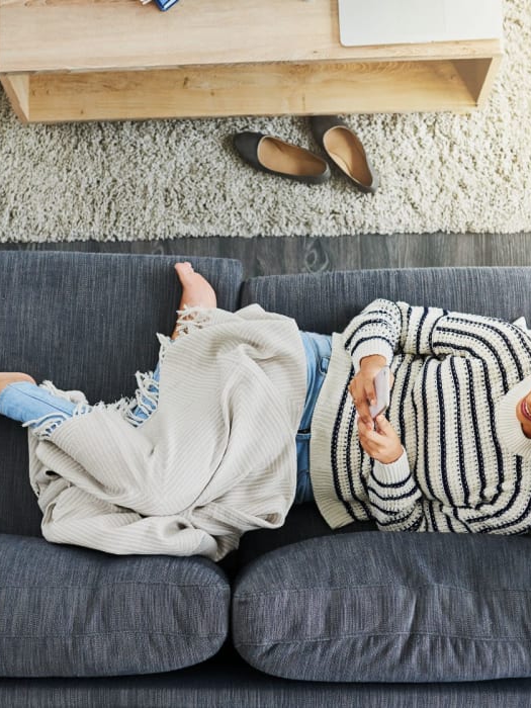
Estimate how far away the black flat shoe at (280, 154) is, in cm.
215.0
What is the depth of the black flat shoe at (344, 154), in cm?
214.3
